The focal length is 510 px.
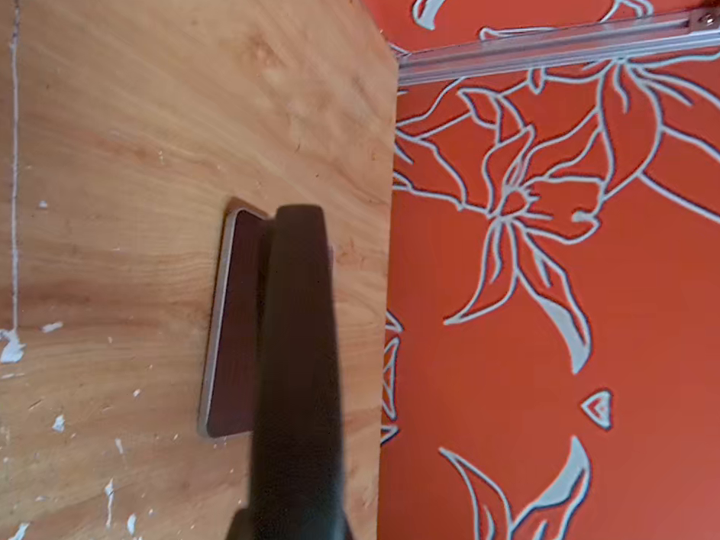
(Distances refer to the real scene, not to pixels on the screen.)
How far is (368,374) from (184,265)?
382mm

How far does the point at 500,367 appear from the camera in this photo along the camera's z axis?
74.1 centimetres

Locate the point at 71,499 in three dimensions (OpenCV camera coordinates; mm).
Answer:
(-140, 104, 234)

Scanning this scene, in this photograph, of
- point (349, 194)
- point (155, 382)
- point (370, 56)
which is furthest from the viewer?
point (370, 56)

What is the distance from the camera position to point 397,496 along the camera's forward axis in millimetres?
771

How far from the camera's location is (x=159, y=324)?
29.0 cm

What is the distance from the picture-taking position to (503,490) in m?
0.73

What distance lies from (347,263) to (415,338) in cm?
24.4

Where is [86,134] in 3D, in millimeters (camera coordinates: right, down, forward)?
(-135, -62, 232)

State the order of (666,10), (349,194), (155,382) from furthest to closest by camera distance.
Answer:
(666,10), (349,194), (155,382)

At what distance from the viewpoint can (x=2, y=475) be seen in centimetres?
20.0

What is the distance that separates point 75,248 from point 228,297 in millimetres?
125

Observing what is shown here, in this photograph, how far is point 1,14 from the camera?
0.616 ft

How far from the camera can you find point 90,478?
24.5 centimetres

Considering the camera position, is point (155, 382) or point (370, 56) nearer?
point (155, 382)

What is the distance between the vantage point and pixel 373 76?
0.64 metres

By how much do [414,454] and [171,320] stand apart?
54.8 centimetres

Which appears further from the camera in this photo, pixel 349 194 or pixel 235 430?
pixel 349 194

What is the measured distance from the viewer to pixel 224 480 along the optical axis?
35.9 cm

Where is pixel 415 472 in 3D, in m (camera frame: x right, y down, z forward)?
(0.072, 0.265, 0.765)

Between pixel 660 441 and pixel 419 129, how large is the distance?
0.48 metres

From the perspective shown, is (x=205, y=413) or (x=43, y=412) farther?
(x=205, y=413)

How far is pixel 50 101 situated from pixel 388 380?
2.113 ft
